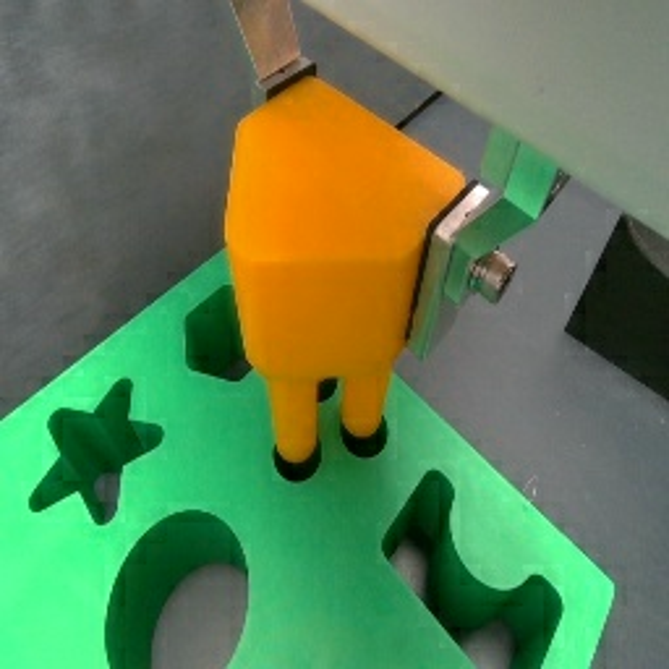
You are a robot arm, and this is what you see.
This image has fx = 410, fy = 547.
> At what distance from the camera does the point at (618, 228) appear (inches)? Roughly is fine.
9 inches
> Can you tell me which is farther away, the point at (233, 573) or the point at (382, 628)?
the point at (233, 573)
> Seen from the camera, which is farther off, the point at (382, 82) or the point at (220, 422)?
the point at (382, 82)
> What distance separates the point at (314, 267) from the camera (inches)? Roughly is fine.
4 inches
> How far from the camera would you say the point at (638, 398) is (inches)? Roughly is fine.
10 inches
